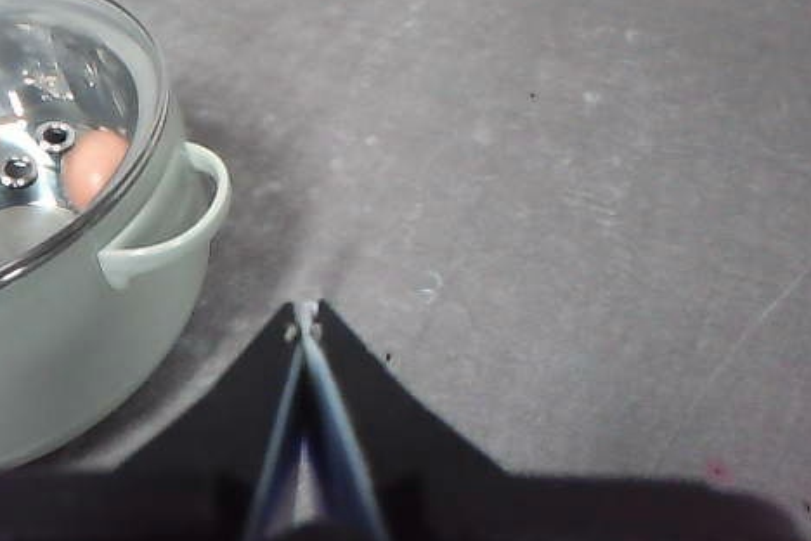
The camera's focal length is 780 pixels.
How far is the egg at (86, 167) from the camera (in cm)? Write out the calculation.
True size ≈ 4.4 cm
Opposite edges: (65, 195), (115, 133)
Size in the image = √((115 - 65)² + (195 - 133)²) = 80 px
Depth = focal length · true size / size in the image = 780 · 4.4 / 80 = 42.9 cm
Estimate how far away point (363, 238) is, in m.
0.47
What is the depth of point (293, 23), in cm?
63.0
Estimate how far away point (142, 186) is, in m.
0.33
